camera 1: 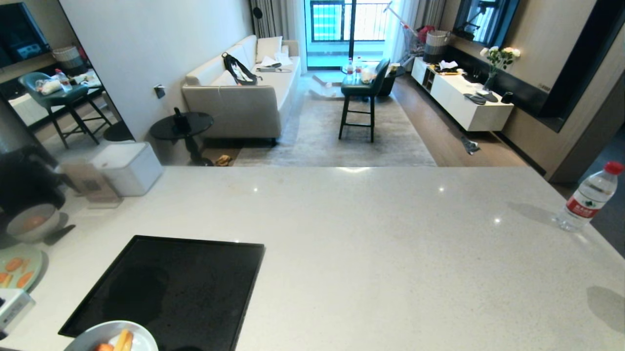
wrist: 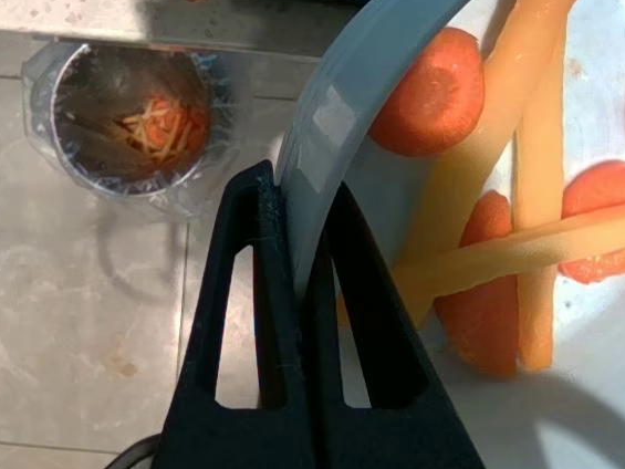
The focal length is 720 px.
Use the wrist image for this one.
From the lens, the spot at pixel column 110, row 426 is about 116.2 centimetres away.
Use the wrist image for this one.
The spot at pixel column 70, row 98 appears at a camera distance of 82.3 centimetres.
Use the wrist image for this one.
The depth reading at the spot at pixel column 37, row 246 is 110.3 centimetres.
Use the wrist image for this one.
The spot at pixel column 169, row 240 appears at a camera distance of 112.6 centimetres.
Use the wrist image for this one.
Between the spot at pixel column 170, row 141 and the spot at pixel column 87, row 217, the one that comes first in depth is the spot at pixel column 170, row 141.
